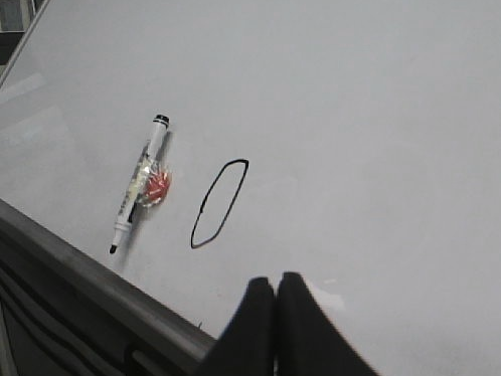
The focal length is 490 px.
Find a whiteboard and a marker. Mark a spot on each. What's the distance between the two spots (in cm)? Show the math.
Whiteboard: pixel (401, 92), depth ≈ 35.0 cm
Marker: pixel (160, 123), depth ≈ 46.8 cm
Gap across the image ≈ 19.9 cm
Depth gap = 46.8 - 35.0 = 11.8 cm
Distance = √(gap across the image² + depth gap²) = √(19.9² + 11.8²) = 23.1 cm
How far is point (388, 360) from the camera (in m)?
0.29
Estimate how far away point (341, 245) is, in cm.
33.3
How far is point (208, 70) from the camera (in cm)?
48.3
